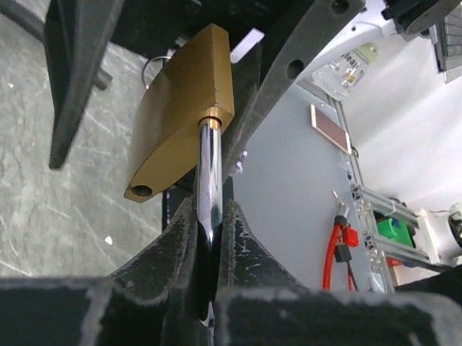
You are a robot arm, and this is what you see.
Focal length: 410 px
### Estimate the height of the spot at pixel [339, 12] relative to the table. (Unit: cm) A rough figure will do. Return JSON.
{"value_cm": 38}

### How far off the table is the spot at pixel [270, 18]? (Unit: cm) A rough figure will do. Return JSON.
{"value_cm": 35}

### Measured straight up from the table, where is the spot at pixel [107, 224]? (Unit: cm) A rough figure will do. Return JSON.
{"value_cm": 0}

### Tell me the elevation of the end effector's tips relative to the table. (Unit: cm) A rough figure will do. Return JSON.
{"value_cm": 33}

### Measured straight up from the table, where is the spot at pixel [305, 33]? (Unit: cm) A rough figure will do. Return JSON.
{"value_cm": 37}

